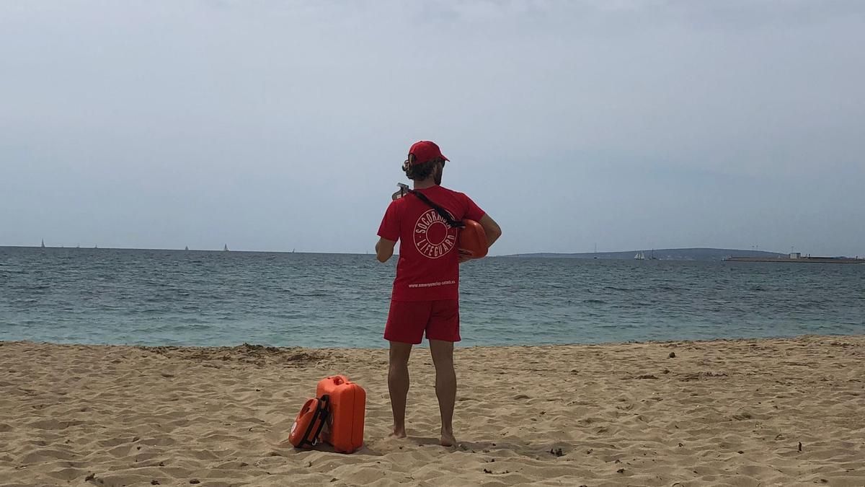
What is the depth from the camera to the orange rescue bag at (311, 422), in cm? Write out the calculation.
Opposite edges: (321, 396), (300, 448)
Physical size across the view ≈ 36.7 cm
Apparent size = √((321 − 300)² + (448 − 396)²) = 56 px
Focal length ≈ 660 px
Depth = focal length × physical size ÷ apparent size = 660 × 36.7 ÷ 56 = 432.5 cm
